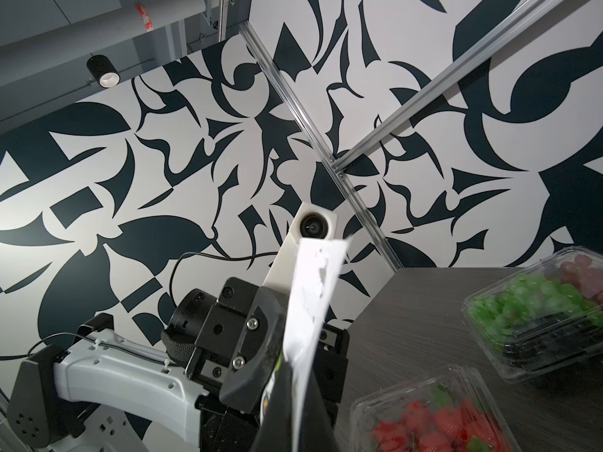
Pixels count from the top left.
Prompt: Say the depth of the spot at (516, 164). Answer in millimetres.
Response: 484 mm

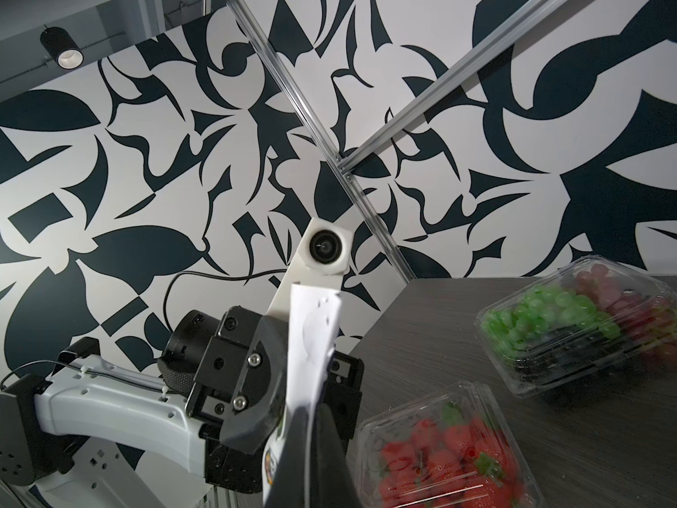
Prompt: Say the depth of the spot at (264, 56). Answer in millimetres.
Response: 798 mm

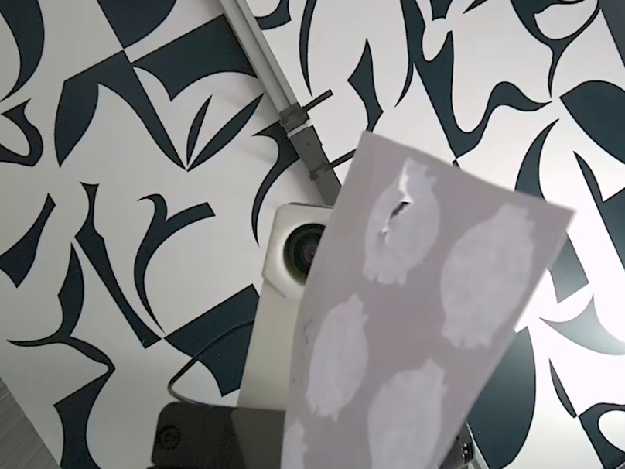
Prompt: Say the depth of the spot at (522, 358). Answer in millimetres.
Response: 761 mm

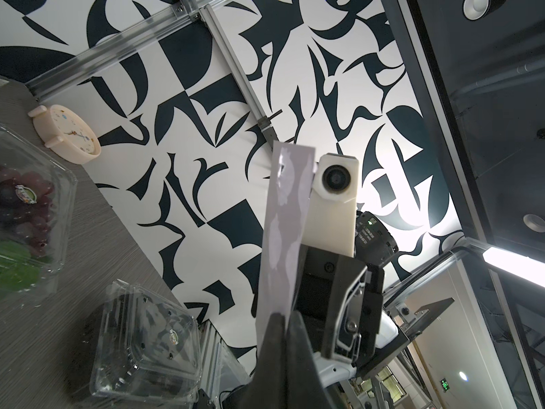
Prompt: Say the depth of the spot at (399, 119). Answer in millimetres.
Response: 719 mm

